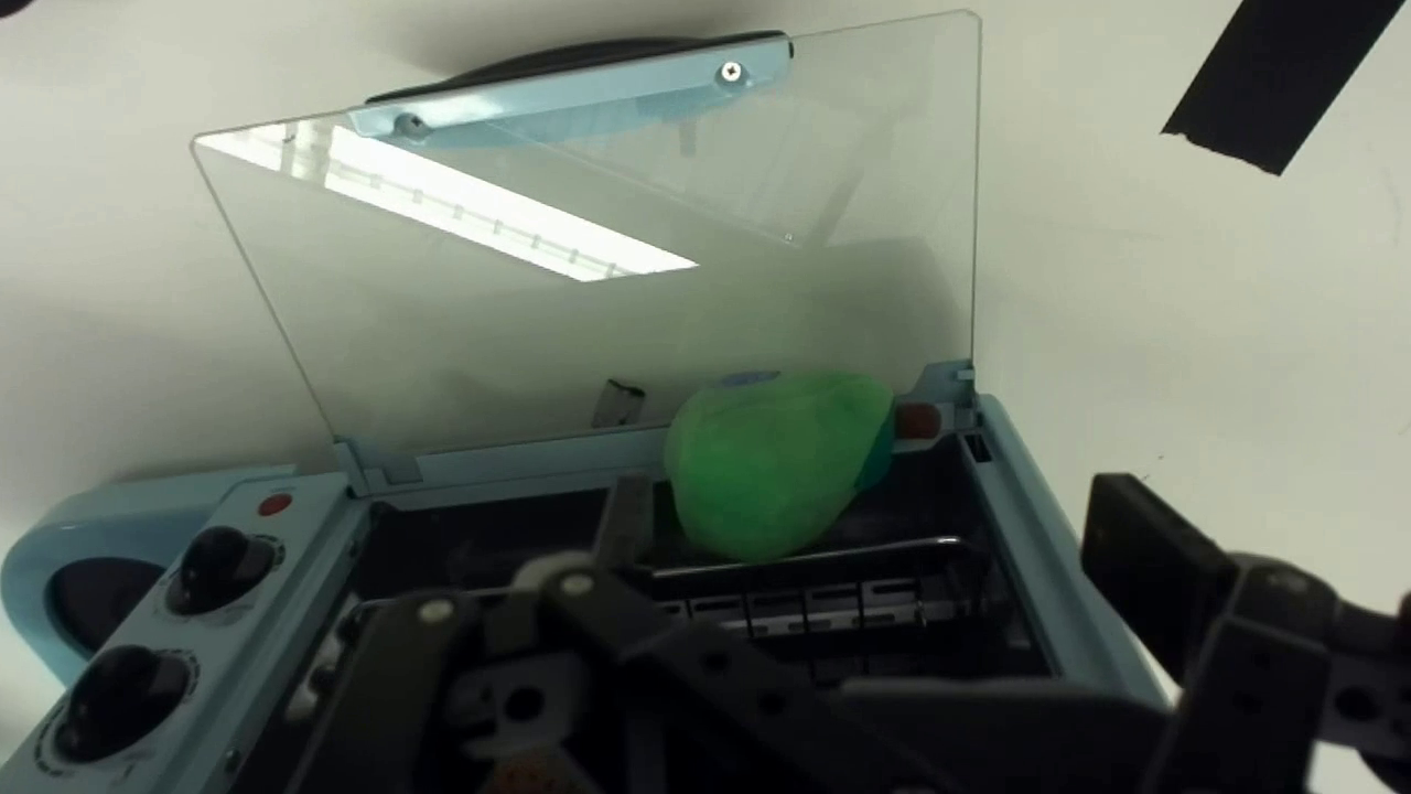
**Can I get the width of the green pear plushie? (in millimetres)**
Approximately 77 millimetres.

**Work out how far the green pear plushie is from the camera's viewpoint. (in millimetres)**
Approximately 256 millimetres.

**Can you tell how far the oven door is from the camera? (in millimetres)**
Approximately 344 millimetres.

